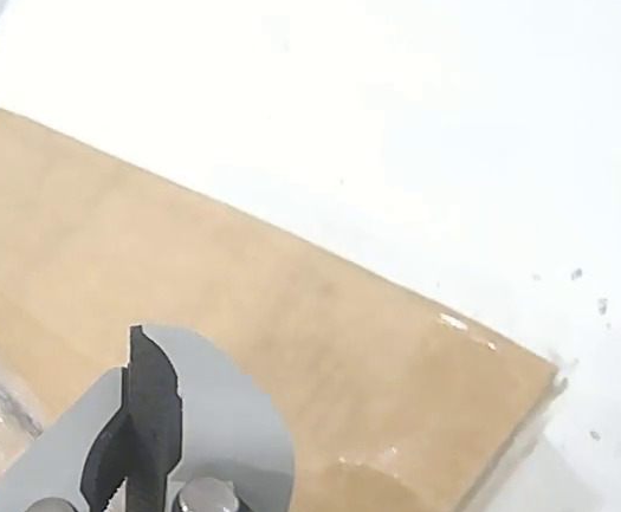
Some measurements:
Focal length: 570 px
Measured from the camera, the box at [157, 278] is 23 cm away.
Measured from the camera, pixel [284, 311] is 20 cm away.
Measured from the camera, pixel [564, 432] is 32 cm away.
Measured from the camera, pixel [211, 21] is 49 cm away.
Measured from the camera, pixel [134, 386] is 11 cm away.
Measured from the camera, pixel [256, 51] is 47 cm away.
